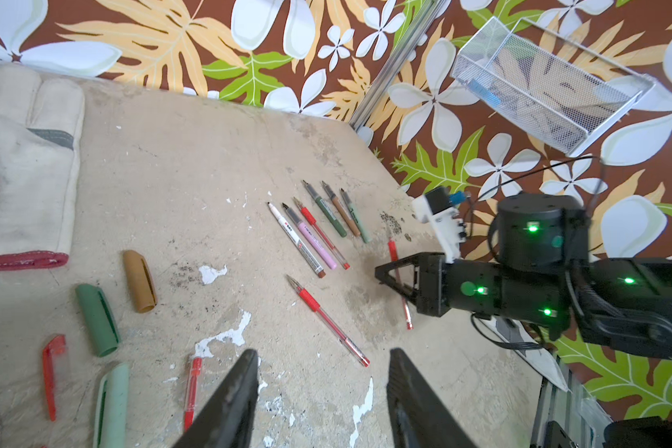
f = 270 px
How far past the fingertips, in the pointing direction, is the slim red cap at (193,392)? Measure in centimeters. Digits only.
7.4
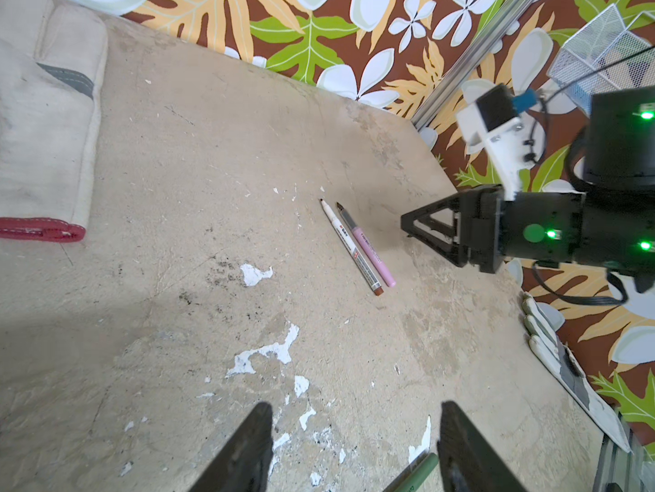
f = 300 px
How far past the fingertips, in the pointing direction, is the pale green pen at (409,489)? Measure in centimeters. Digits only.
7.4
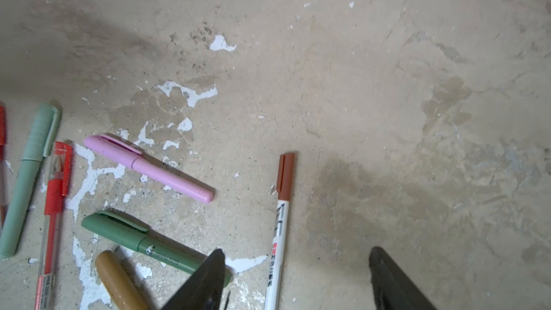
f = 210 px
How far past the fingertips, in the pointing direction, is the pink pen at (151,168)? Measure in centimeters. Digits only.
10.2
